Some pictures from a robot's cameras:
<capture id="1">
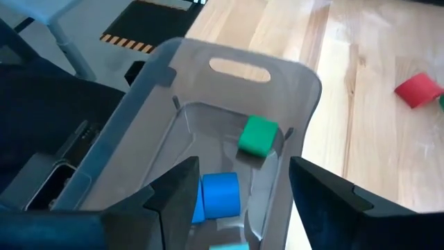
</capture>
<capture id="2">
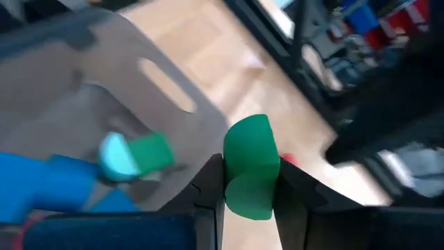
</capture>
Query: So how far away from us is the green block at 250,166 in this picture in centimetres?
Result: 8.1 cm, roughly.
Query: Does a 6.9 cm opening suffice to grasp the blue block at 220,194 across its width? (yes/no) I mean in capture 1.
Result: yes
